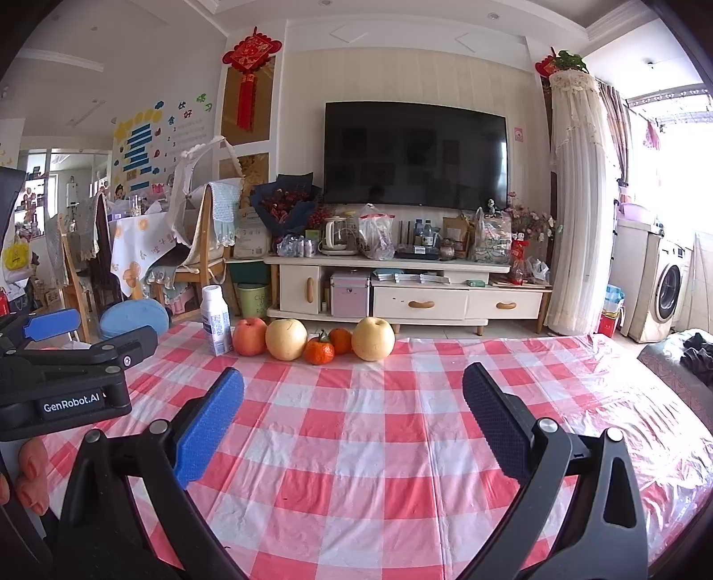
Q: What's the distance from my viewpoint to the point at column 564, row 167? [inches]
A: 47.4
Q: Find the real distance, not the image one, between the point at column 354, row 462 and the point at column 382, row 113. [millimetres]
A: 1783
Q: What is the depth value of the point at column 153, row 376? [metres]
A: 0.386
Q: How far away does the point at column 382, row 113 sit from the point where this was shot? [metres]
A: 1.454
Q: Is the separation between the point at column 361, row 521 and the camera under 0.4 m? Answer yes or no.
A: Yes
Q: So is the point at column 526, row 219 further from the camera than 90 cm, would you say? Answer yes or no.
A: Yes
